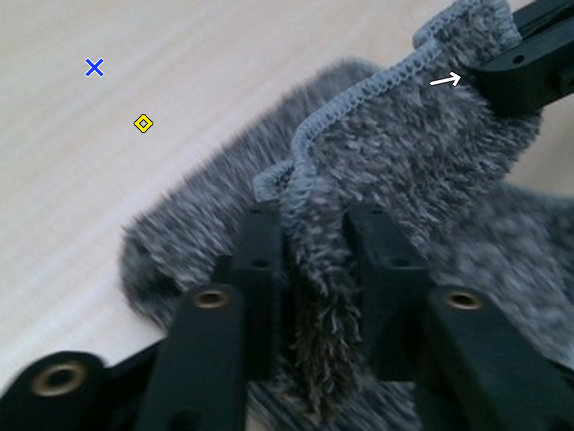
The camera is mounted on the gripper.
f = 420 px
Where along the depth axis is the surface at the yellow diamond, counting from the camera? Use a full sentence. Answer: The z-distance from the camera to the surface at the yellow diamond is 198 millimetres.
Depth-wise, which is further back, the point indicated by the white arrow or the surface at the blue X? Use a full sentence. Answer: Comparing how far the point indicated by the white arrow and the surface at the blue X are from the camera, the farther is the surface at the blue X.
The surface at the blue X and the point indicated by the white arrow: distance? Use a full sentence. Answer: The actual distance between the surface at the blue X and the point indicated by the white arrow is close to 189 millimetres.
